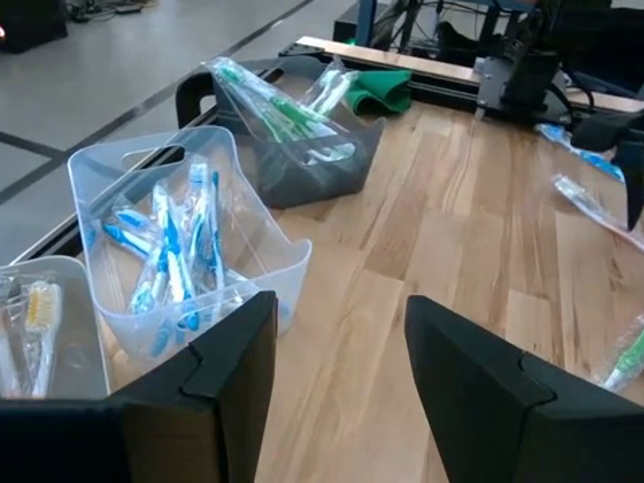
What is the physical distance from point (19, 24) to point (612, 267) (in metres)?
3.616

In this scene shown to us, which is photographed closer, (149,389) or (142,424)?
(142,424)

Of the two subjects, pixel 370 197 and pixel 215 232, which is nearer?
pixel 215 232

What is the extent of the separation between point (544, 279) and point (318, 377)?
0.765 ft

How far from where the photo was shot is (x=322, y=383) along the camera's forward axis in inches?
12.06

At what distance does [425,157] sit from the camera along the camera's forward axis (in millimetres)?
546

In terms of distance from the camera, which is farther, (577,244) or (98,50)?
(98,50)

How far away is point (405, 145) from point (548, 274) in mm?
240

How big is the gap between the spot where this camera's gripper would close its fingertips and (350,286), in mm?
268

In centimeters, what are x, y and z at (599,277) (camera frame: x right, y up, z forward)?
(25.7, -3.3, 41.1)

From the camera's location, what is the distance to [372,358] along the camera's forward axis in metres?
0.324

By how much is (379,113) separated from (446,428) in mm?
582

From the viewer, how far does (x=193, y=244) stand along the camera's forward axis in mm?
340

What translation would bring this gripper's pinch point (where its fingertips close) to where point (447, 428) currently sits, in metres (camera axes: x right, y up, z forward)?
(0.018, -0.016, -0.027)

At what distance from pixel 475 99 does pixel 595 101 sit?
7.41 inches

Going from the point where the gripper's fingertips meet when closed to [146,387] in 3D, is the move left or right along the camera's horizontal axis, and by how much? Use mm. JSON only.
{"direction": "left", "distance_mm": 31}

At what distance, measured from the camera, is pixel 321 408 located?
292mm

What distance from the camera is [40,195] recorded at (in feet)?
5.788

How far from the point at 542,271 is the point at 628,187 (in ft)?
0.416

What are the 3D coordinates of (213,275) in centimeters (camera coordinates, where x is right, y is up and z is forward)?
(-8.5, -2.7, 33.8)

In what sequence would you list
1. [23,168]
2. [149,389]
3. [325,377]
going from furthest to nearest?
[23,168] > [325,377] > [149,389]

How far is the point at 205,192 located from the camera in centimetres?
38.4

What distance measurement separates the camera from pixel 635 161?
416 millimetres

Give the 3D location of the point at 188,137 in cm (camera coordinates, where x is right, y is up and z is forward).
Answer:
(-12.2, 9.5, 39.3)

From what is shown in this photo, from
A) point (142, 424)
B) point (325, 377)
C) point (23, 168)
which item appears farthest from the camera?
point (23, 168)

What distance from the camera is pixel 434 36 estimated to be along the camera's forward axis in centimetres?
236.9

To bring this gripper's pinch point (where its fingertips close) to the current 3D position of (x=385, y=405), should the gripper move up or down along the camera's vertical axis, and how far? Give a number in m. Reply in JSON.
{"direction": "down", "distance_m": 0.092}
